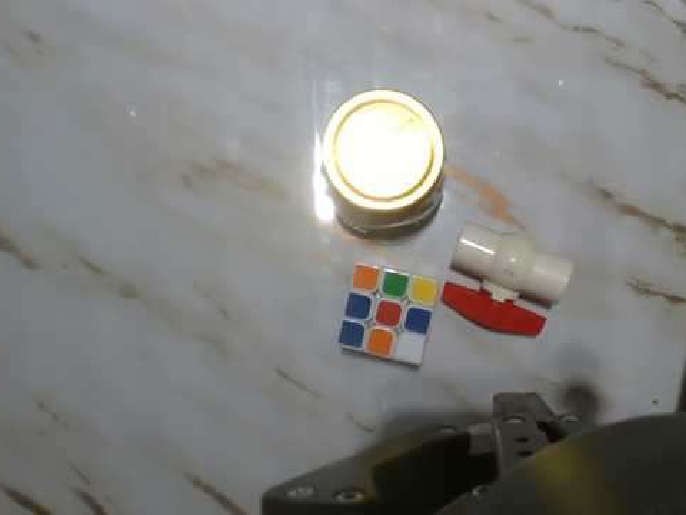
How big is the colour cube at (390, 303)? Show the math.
Real size ~ 5.4 cm
Endpoints: (378, 355), (399, 270)
Size in the image = sqrt((399 - 378)**2 + (355 - 270)**2) = 88 px
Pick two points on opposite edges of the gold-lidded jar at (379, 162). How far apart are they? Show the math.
Real size ~ 6.9 cm
Endpoints: (323, 162), (443, 162)
Size in the image = 443 - 323 = 120 px
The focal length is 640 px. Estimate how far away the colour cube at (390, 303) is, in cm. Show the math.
Distance = focal length * real size / size in the image = 640 * 5.4 / 88 = 39.3 cm
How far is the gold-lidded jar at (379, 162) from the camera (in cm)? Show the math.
Distance = focal length * real size / size in the image = 640 * 6.9 / 120 = 36.8 cm
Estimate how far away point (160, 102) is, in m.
0.45
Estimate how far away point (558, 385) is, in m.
0.46
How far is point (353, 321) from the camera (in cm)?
39.9
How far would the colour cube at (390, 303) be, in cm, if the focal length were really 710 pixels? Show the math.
Distance = focal length * real size / size in the image = 710 * 5.4 / 88 = 43.6 cm
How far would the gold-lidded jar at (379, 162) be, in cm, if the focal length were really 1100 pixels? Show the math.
Distance = focal length * real size / size in the image = 1100 * 6.9 / 120 = 63.2 cm
